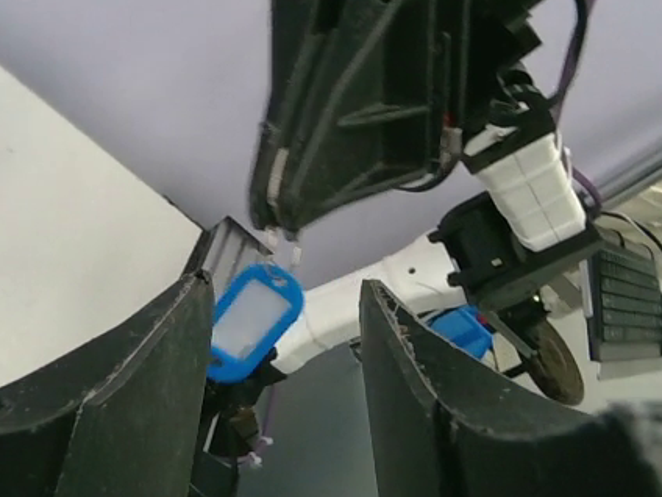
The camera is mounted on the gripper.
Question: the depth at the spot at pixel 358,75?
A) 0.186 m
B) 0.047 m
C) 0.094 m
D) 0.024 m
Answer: A) 0.186 m

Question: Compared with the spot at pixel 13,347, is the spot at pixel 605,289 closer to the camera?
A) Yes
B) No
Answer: B) No

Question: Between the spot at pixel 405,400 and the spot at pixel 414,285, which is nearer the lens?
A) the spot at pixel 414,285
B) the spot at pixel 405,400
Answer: B) the spot at pixel 405,400

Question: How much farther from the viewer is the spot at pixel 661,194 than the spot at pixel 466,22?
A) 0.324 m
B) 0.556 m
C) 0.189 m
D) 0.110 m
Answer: B) 0.556 m

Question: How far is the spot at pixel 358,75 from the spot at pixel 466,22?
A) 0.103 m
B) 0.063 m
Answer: B) 0.063 m

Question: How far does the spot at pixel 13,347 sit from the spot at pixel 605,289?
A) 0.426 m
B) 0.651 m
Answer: B) 0.651 m

